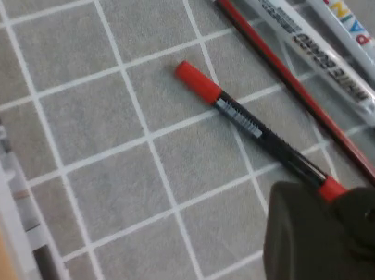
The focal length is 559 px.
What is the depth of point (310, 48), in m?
0.310
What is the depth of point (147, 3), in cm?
30.0
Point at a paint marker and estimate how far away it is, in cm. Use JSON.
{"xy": [344, 32], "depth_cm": 32.0}
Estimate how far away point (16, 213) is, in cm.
24.0
